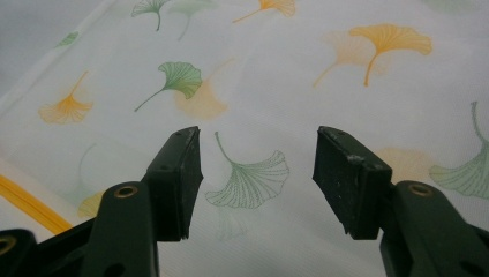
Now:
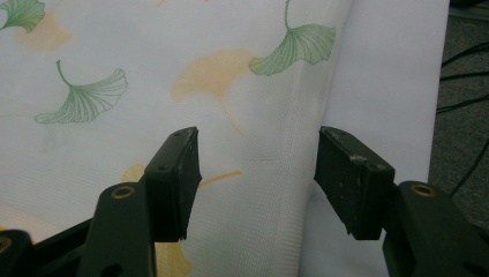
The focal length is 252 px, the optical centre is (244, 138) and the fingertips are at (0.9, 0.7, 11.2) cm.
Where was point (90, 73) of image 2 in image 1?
[250, 151]
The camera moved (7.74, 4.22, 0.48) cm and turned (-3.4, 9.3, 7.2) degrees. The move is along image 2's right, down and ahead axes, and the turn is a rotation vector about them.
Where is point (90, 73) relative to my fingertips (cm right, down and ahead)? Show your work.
Match in image 1: (250, 151)
Lens distortion: small
Corrected for the turn = (250, 151) rotated by (3.4, -9.3, -7.2) degrees = (210, 138)
Shift in x = 210 - 90 = 120 px
Pixels from centre = 210 - 244 = -34 px
Depth = (focal length × move right - pixels from centre × move ahead) / shift = (252 × 7.74 - (-34) × 0.48) / 120 = (1950.48 - (-16.32)) / 120 = 1966.8 / 120 = 16.4 cm
Right of the camera = (x - centre x) × depth / focal length = (90 - 244) × 16.4 / 252 = -10.0 cm
Down from the camera = (y - centre y) × depth / focal length = (73 - 138) × 16.4 / 252 = -4.2 cm
Offset = (right, down, depth) - fingertips = (-10.0, -4.2, 16.4) - (0.9, 0.7, 11.2) = (-10.9, -4.9, 5.2) cm
Is that point where the fingertips would close? no
